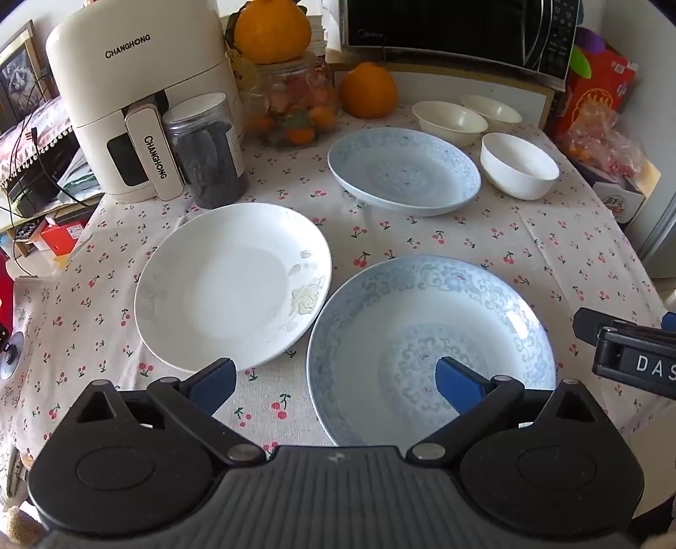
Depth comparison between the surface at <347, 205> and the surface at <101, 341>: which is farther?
The surface at <347, 205>.
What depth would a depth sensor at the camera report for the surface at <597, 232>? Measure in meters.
0.31 m.
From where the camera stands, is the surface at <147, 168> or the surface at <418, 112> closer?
The surface at <147, 168>.
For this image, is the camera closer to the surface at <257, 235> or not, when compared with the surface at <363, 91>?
Yes.
